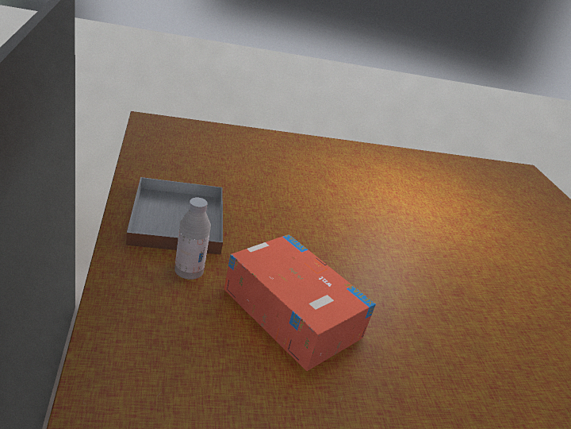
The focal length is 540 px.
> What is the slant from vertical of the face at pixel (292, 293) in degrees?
90
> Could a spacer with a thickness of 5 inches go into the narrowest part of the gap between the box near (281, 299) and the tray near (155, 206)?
No.
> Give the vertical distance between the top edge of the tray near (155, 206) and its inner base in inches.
1
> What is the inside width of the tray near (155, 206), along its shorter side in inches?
7
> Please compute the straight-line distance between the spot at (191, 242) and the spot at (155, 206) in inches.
10
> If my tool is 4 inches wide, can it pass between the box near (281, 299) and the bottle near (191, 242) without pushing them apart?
No.
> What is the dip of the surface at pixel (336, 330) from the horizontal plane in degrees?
90
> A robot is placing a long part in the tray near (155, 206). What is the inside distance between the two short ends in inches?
8
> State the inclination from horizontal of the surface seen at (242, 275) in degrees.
90
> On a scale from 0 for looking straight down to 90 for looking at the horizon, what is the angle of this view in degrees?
59
